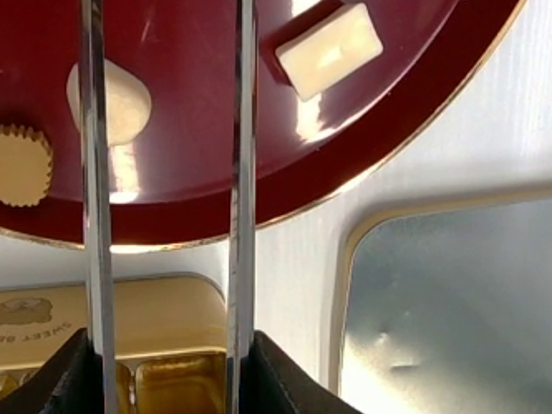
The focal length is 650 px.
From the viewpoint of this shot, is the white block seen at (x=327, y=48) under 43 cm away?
yes
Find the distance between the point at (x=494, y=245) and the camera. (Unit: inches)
about 13.2 in
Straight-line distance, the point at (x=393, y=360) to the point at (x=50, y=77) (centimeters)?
about 22.2 cm
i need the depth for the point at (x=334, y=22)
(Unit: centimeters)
about 25.0 cm
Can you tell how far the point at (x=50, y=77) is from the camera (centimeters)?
about 24.3 cm
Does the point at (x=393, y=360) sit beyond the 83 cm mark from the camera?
no
